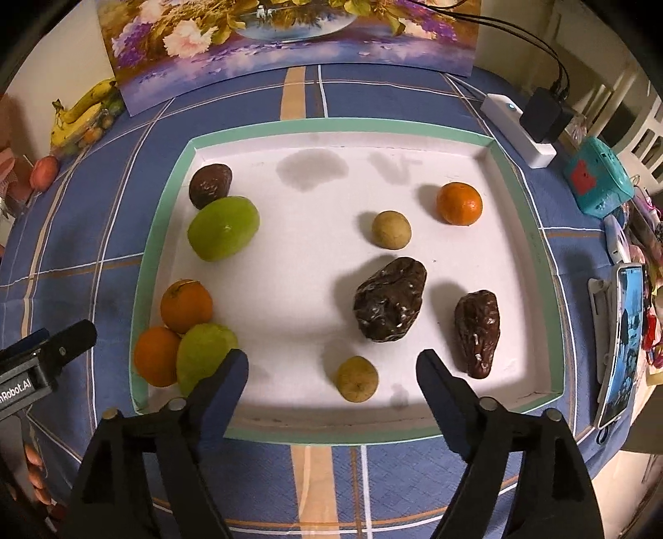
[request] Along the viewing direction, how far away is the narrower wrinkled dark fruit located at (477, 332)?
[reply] 0.126 meters
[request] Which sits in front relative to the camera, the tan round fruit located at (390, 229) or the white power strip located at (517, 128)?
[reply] The tan round fruit
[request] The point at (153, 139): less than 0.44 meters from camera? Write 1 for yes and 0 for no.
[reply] 1
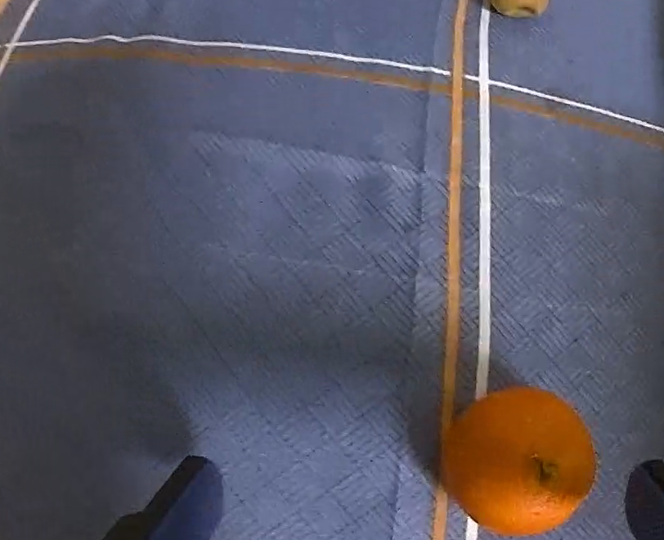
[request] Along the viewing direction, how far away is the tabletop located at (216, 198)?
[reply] 0.149 meters
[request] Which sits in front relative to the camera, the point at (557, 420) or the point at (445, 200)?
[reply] The point at (557, 420)
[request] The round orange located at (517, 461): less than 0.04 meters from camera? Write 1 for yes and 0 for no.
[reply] 0
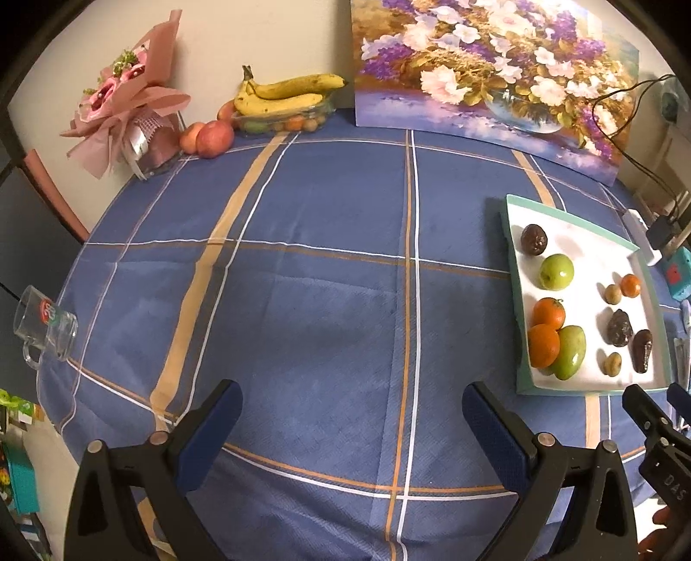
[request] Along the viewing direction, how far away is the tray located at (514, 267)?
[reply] 0.226 meters
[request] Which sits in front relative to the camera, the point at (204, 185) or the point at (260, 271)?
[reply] The point at (260, 271)
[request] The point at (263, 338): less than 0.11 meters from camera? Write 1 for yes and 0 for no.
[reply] 0
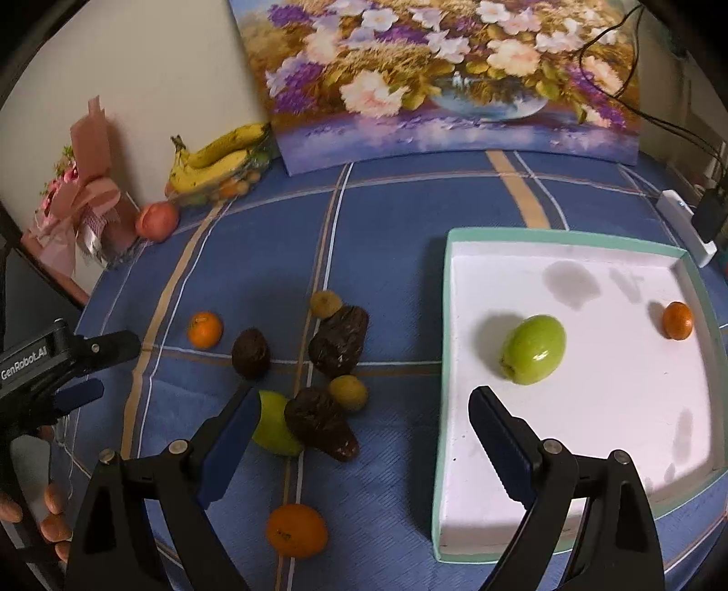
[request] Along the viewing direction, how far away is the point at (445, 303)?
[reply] 0.175 meters
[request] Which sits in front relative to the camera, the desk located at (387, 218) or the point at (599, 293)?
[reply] The point at (599, 293)
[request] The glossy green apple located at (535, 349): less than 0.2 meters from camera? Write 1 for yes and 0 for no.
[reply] 1
